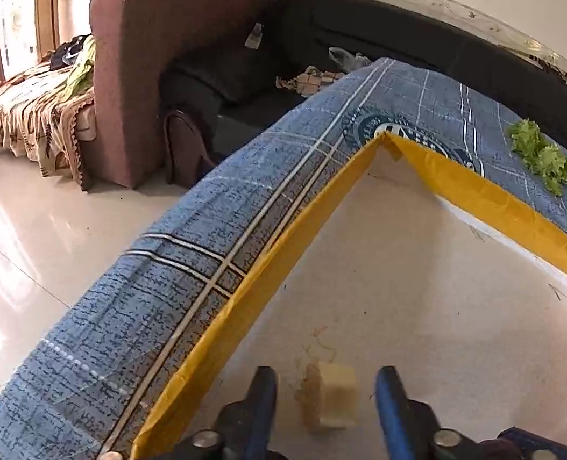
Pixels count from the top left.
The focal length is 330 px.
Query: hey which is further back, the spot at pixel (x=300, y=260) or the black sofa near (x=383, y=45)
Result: the black sofa near (x=383, y=45)
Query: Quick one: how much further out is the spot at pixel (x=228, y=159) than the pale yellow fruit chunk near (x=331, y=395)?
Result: 150 mm
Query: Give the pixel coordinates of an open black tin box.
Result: No open black tin box in view, so I can't say.
